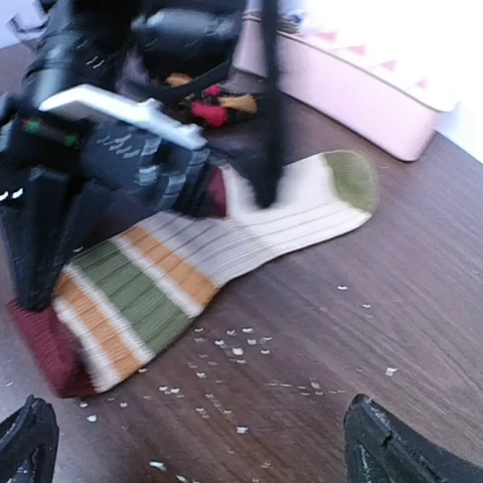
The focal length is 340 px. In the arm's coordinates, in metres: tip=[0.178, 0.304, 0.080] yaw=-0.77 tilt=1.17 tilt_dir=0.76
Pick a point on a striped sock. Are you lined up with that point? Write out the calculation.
Striped sock: at (132, 292)
Where the gripper would land if it went straight down: (187, 453)
Offset right in the image ≈ -0.033 m
Offset up in the image ≈ 0.090 m
Image right, in the arm's axes = (cos(yaw), sin(yaw)) = (cos(-0.77), sin(-0.77)) = (0.718, -0.696)
Image up, in the arm's axes = (-sin(yaw), cos(yaw)) = (0.696, 0.718)
Move = offset right · image right + offset up · image up = -0.033 · (0.718, -0.696) + 0.090 · (0.696, 0.718) = (0.039, 0.088) m
Goal = tip + move = (0.178, 0.304) + (0.039, 0.088) = (0.217, 0.392) m
Length of the move = √(0.039² + 0.088²) = 0.096 m
Lined up (within 0.02 m)? 0.096 ≥ 0.02, so no
